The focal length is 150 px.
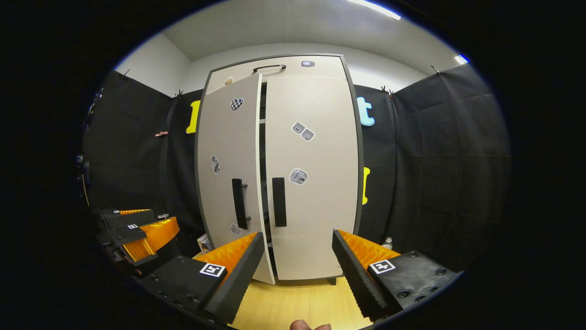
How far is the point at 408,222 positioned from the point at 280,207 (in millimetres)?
1079

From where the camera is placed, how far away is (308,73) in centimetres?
39.9

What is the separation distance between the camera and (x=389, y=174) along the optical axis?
1042 mm

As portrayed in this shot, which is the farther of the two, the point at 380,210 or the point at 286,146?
the point at 380,210

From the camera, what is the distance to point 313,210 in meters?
0.408

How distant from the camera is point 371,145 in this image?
1040 millimetres

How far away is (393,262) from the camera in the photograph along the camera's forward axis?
5.7 centimetres

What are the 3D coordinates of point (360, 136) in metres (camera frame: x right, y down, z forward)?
(0.197, -0.107, 0.394)

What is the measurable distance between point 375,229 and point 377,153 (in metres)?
0.756

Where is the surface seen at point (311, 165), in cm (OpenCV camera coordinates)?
(4.8, -1.0, 40.3)

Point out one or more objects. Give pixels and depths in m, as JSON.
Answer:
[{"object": "shoe cabinet", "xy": [311, 67], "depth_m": 0.398}]

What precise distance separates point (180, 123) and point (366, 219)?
1.894 meters

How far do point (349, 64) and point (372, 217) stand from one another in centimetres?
166.9

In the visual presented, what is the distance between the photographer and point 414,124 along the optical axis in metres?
0.802

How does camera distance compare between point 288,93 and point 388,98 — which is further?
point 388,98

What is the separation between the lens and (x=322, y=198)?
0.405 m

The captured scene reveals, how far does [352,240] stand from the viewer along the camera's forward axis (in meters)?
0.108

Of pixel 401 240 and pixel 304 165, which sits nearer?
pixel 304 165
